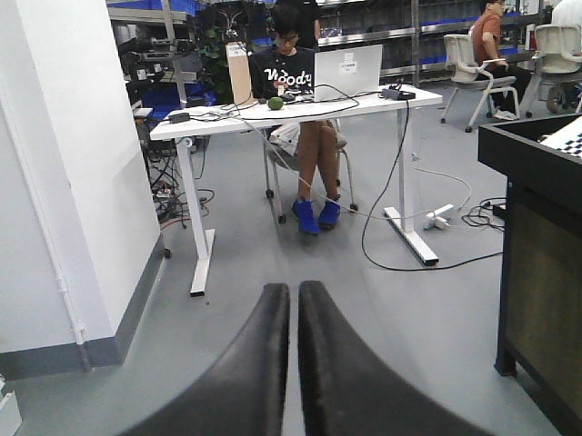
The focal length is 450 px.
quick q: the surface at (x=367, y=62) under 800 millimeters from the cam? No
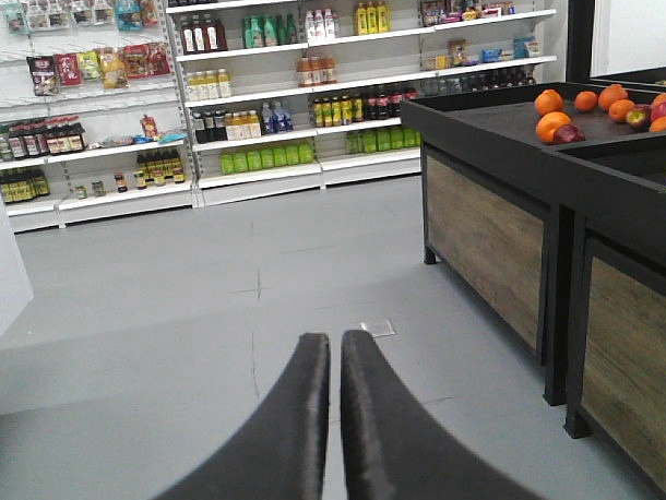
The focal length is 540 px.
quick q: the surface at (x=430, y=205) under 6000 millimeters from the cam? Yes
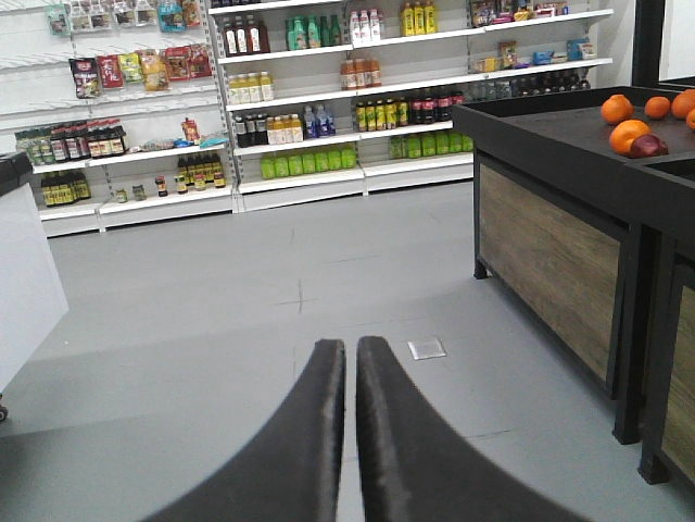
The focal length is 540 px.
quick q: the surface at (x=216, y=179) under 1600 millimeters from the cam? No
